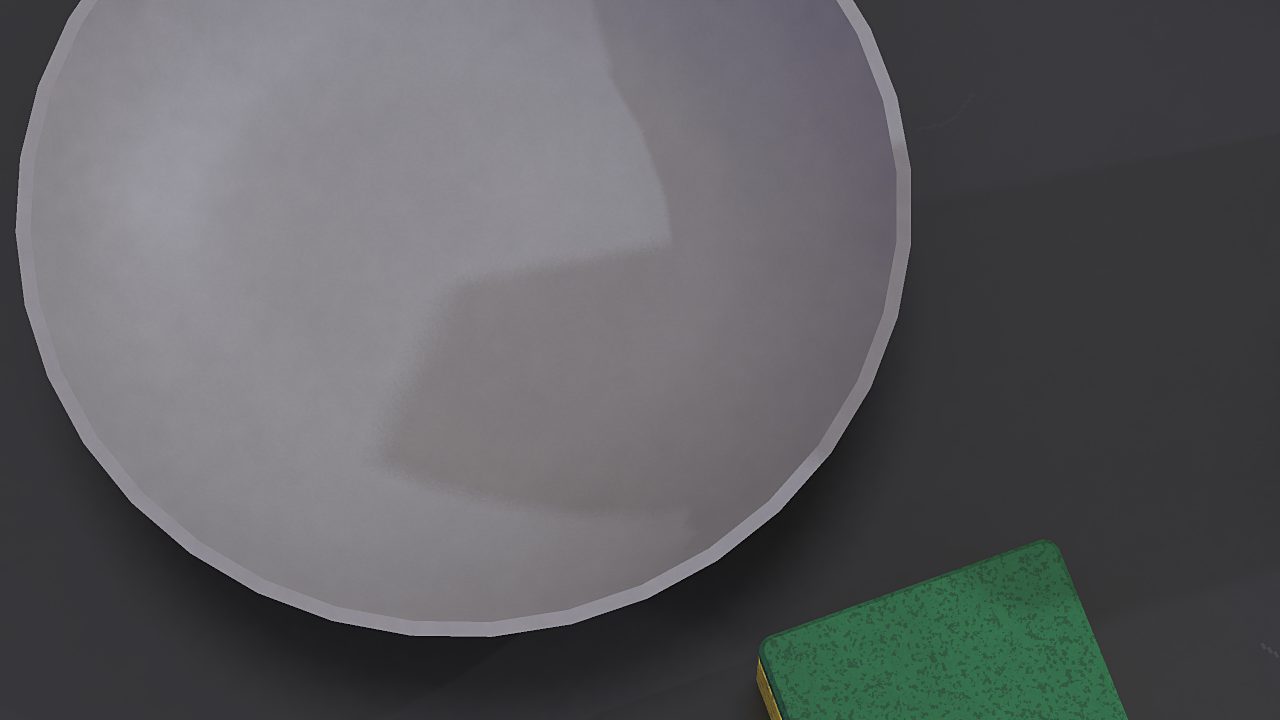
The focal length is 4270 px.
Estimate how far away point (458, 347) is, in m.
0.90
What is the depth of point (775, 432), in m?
0.87
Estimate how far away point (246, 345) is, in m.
0.90
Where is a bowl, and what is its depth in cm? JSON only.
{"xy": [463, 285], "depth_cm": 90.0}
